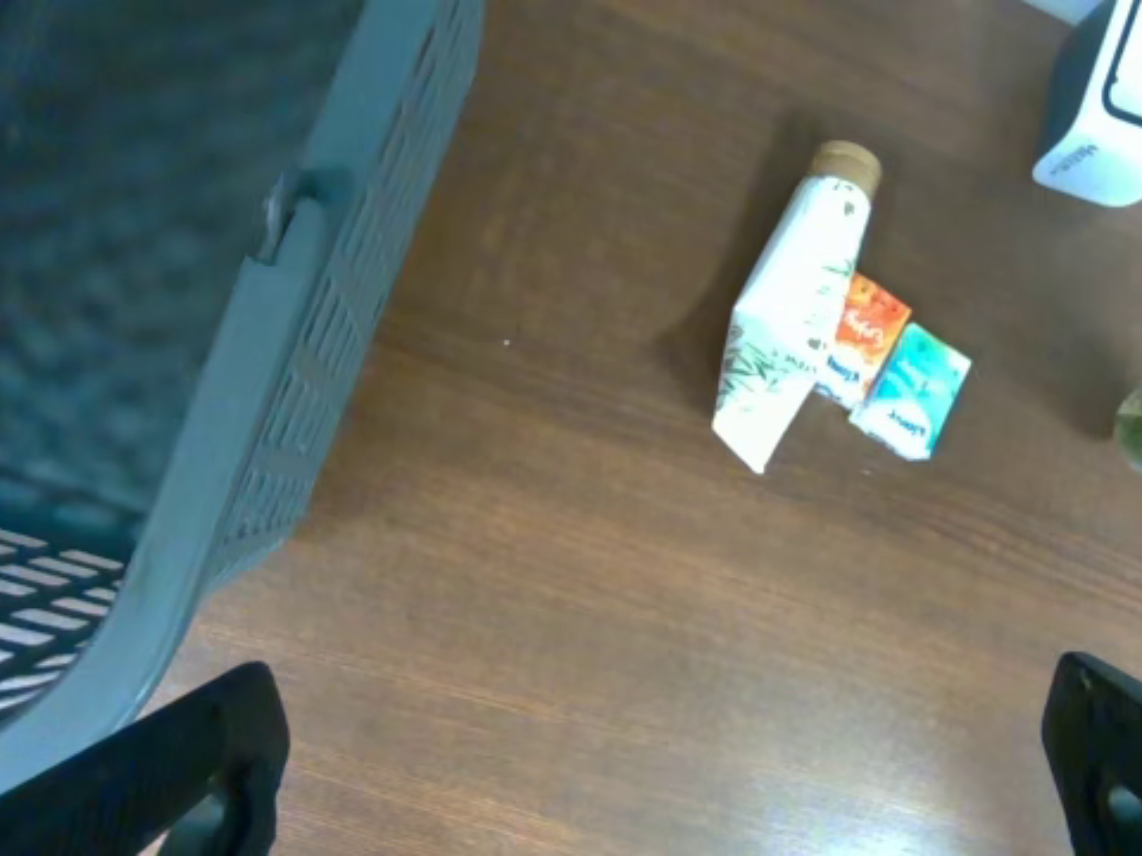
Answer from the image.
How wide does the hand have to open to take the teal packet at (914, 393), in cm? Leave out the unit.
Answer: 5.2
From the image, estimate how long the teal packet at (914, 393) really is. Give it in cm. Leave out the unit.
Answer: 7.7
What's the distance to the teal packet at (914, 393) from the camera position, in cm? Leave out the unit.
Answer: 49.1
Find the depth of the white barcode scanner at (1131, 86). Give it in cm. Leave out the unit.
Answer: 51.2
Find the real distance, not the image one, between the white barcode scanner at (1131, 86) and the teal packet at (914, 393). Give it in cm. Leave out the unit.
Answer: 25.8
